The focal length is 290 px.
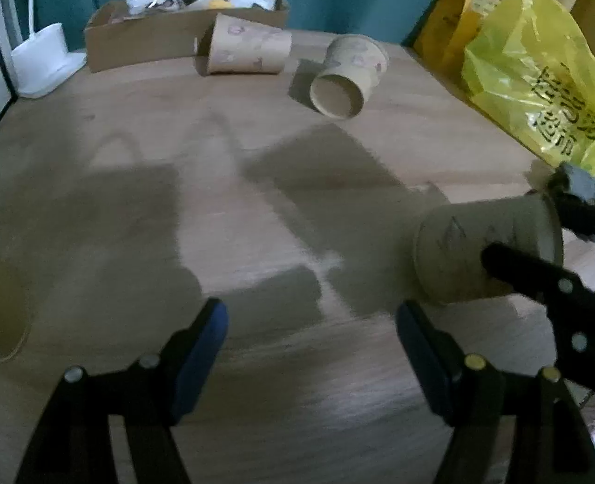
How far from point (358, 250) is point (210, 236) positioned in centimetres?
9.7

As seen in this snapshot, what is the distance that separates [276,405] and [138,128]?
24.1cm

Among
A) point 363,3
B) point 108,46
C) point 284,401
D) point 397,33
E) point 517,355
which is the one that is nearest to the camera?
point 284,401

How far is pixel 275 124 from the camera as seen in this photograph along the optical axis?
9.37 inches

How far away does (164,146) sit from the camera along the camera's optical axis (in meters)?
0.20

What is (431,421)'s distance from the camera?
0.14 meters

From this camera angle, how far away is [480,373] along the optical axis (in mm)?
63

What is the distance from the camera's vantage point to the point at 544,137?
0.29m

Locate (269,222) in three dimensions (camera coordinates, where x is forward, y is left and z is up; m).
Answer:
(0.188, 0.019, 0.013)

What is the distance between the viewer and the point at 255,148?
0.720 feet

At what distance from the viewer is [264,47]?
0.24 m

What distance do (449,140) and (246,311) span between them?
283mm

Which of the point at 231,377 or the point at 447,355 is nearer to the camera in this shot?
the point at 447,355

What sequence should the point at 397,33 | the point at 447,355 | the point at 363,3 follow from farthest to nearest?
1. the point at 397,33
2. the point at 363,3
3. the point at 447,355

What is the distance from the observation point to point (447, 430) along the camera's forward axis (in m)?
0.14

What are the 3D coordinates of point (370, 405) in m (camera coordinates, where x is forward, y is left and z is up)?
(0.141, -0.041, -0.094)

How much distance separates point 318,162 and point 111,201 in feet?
0.54

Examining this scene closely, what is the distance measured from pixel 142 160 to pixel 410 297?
22.3 centimetres

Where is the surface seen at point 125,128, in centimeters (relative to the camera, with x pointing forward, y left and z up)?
(21.0, 15.7, 10.1)

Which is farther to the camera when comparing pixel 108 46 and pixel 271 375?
pixel 108 46

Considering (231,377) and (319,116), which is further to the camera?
(319,116)

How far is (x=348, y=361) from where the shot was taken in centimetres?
15.2

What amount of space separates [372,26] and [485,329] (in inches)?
19.36
